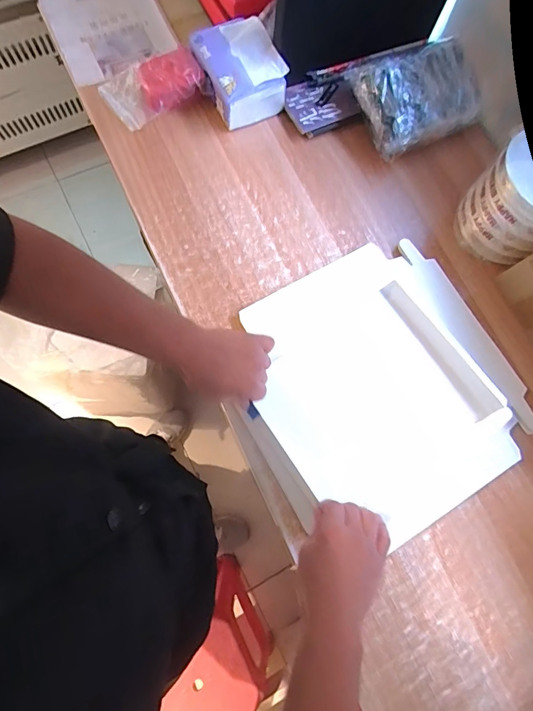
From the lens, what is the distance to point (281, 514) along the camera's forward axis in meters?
0.47

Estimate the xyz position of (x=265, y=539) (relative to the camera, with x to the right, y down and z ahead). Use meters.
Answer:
(-0.004, 0.568, 1.174)

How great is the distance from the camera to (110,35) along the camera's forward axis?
67.9 centimetres

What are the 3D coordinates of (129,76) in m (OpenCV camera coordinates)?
(-0.202, -0.412, 0.560)

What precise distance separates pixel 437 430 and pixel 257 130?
530 millimetres

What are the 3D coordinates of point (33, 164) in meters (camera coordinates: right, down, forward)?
(-0.861, -0.707, 1.404)

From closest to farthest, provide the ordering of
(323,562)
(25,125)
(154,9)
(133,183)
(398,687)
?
1. (323,562)
2. (398,687)
3. (133,183)
4. (154,9)
5. (25,125)

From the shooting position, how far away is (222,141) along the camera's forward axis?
0.60 m

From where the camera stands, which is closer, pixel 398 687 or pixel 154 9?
pixel 398 687

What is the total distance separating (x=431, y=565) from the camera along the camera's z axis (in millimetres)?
471

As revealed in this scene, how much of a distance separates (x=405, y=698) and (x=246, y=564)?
808 millimetres

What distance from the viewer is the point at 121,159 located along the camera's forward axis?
54.7 centimetres

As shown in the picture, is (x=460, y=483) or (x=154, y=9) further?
(x=154, y=9)

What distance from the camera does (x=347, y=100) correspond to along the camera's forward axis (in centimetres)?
60.6

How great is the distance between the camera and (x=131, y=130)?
0.54 m

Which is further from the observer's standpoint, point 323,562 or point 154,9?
point 154,9

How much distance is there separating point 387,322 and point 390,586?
33.1 cm

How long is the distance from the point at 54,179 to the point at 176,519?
1531mm

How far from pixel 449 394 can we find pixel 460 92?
1.500 feet

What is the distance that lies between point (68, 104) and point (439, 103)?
4.125 ft

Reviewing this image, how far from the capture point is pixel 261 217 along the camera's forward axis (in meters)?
0.57

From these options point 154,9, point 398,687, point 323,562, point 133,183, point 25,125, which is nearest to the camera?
point 323,562

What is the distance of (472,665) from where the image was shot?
445mm
